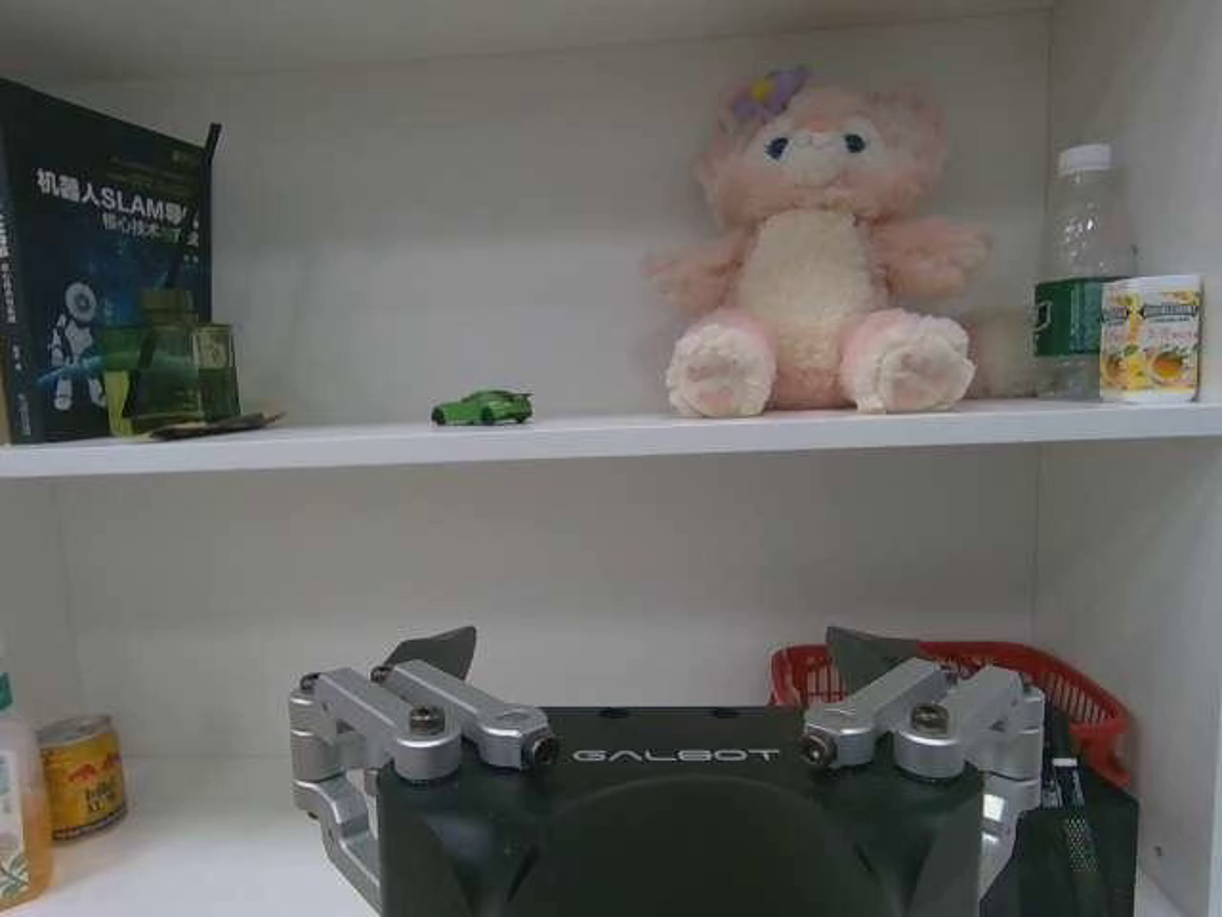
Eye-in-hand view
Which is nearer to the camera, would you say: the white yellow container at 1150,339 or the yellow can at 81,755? The white yellow container.
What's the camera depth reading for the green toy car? Roughly 527mm.
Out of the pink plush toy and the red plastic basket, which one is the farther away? The red plastic basket.
